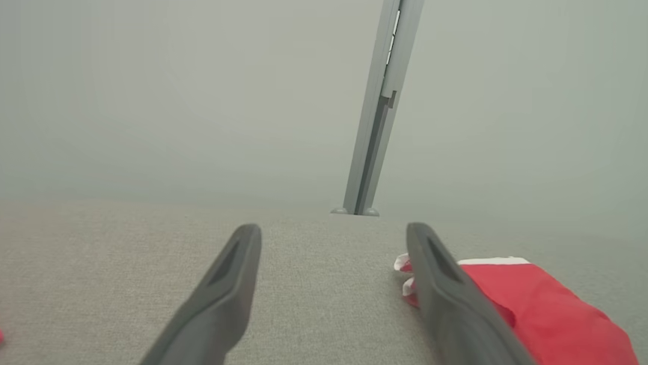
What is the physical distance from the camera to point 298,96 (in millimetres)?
701

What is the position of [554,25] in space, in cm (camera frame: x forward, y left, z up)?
(70.9, -45.4, 31.0)

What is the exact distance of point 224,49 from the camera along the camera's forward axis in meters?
0.650

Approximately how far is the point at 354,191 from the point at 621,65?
63.2cm

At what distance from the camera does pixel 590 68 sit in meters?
0.750

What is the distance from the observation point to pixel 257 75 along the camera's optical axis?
0.675 m

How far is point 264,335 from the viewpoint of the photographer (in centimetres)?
26.1

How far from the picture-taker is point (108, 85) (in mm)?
646

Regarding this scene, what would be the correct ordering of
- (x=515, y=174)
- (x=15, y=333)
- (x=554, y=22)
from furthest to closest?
(x=515, y=174)
(x=554, y=22)
(x=15, y=333)

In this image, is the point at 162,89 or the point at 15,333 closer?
the point at 15,333

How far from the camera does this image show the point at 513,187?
84.5cm

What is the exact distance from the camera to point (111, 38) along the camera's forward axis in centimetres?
61.9

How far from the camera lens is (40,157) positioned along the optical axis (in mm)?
674

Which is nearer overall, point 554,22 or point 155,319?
point 155,319

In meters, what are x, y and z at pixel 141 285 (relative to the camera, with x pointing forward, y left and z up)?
(0.293, 0.146, -0.083)

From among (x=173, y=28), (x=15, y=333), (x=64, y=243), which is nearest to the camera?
(x=15, y=333)

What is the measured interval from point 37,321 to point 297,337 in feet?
0.582

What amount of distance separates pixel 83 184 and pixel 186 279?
0.527 metres

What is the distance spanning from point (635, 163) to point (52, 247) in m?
1.147

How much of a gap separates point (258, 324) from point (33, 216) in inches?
10.99

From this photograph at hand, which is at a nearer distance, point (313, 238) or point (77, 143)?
point (313, 238)

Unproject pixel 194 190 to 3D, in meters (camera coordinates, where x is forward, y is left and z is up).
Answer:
(0.741, 0.255, -0.017)

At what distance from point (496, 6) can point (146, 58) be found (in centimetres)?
63.3
